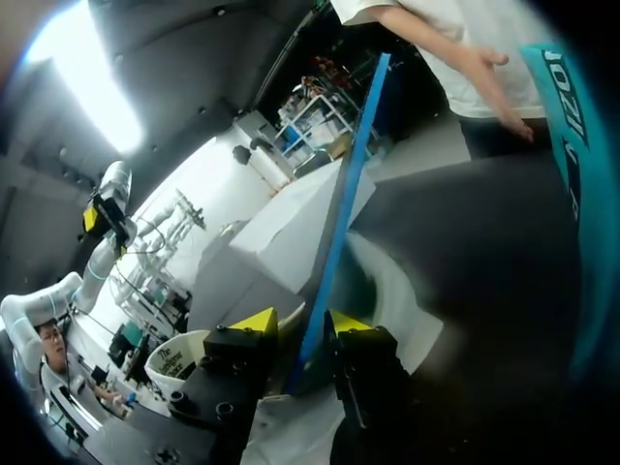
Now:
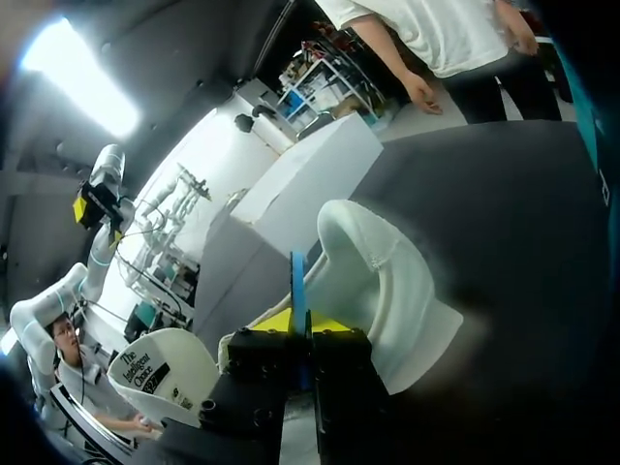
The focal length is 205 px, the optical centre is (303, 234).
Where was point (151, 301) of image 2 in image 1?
[139, 322]
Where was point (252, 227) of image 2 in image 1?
[256, 257]
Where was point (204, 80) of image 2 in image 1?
[206, 108]
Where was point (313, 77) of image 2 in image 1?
[311, 112]
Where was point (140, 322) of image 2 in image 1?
[127, 341]
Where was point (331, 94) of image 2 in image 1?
[327, 130]
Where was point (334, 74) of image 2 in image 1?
[331, 110]
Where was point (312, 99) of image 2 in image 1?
[308, 135]
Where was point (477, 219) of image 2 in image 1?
[454, 248]
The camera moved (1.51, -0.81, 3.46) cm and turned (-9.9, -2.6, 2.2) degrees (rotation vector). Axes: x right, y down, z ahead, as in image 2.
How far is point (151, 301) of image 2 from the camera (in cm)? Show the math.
In image 1: (139, 322)
Lens distortion: too large to triangulate
Depth by eye ≈ 171.4 cm
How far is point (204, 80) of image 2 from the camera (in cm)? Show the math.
In image 1: (206, 108)
Lens distortion: too large to triangulate
Depth by eye ≈ 344.8 cm
